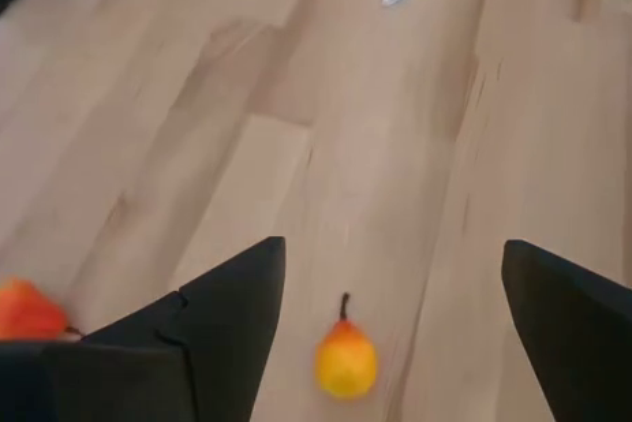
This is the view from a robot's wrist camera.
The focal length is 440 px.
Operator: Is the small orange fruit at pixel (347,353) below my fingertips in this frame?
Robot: yes
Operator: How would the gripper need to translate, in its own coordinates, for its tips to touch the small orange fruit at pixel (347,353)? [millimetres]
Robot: left 16, down 90, forward 66
